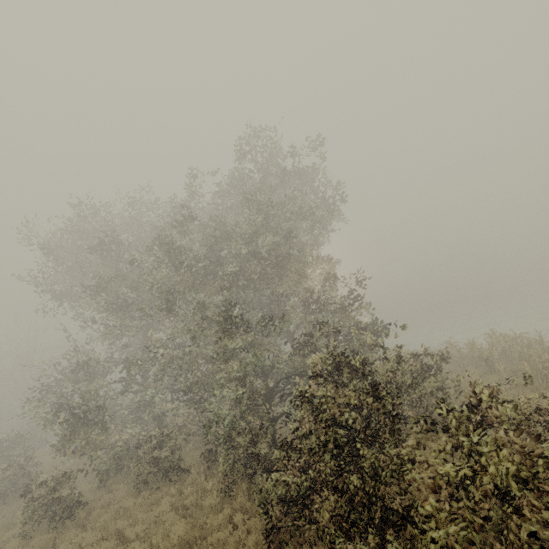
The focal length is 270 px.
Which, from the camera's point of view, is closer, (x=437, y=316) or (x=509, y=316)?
(x=509, y=316)

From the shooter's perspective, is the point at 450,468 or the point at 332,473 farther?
the point at 332,473

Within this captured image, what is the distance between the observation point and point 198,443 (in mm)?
16250

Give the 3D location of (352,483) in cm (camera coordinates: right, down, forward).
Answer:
(159, 428, 562)

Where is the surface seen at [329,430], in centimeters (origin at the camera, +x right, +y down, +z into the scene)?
(117, 330, 582)

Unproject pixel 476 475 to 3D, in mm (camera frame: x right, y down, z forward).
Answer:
(3576, 3561, 4859)

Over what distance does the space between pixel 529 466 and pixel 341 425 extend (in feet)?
9.89

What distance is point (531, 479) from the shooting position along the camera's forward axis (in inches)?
184

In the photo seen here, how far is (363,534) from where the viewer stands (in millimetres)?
5539

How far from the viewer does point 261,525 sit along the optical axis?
8.30 meters

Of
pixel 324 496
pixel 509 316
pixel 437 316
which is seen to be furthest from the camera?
pixel 437 316

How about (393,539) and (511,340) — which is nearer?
(393,539)

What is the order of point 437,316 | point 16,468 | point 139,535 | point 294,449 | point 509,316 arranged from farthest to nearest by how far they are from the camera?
point 437,316 → point 509,316 → point 16,468 → point 139,535 → point 294,449

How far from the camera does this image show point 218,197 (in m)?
16.8

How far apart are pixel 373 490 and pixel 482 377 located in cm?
1414

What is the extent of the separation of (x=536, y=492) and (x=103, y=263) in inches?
694

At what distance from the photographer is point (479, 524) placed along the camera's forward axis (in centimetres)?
443

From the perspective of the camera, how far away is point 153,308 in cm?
1634
